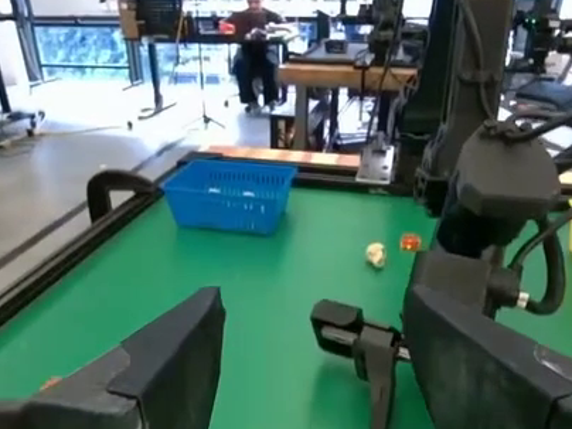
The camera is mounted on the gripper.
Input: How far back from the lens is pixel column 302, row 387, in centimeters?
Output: 34.5 centimeters
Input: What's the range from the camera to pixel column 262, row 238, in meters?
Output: 0.565 meters
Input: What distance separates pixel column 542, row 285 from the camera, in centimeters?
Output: 48.0 centimeters
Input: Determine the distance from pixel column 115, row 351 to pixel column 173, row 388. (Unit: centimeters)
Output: 1.1 centimeters
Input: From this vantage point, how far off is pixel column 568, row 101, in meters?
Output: 3.182 meters
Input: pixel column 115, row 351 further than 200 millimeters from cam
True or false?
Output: False
